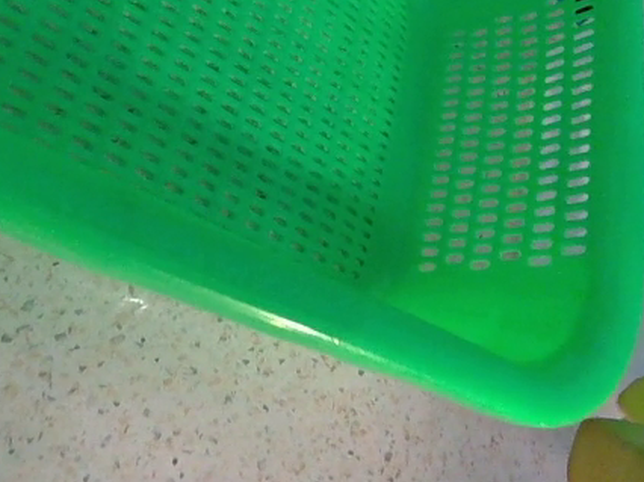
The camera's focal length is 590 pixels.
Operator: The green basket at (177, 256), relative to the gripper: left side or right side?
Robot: left
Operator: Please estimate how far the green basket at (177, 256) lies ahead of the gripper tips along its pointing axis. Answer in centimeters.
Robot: 3 cm
